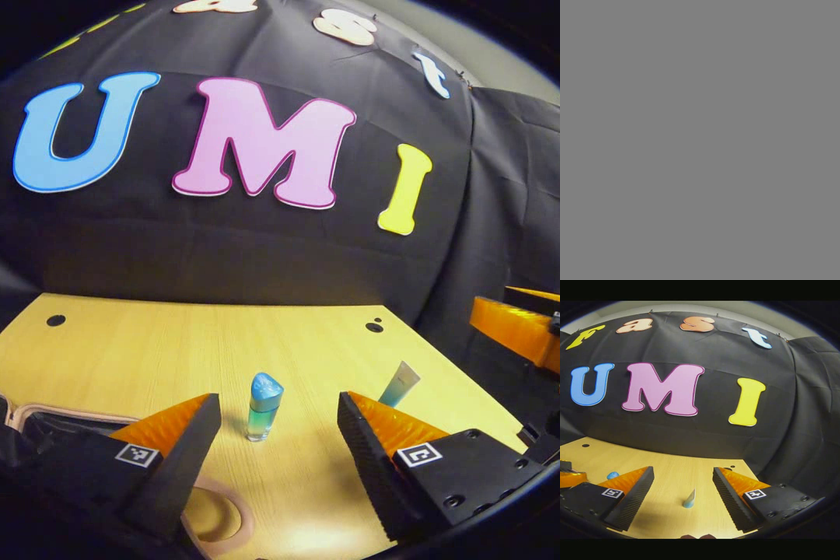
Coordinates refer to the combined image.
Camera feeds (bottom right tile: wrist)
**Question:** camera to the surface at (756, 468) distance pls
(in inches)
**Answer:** 29.0 inches.

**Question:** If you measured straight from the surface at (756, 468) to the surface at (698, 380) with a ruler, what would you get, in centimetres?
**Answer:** 78.2 centimetres.

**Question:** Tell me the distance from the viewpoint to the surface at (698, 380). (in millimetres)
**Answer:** 528 millimetres.

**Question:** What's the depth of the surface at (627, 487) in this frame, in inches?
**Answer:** 2.8 inches.

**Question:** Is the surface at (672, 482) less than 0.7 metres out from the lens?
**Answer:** Yes.

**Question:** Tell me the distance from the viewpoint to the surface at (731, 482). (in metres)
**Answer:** 0.100 metres.

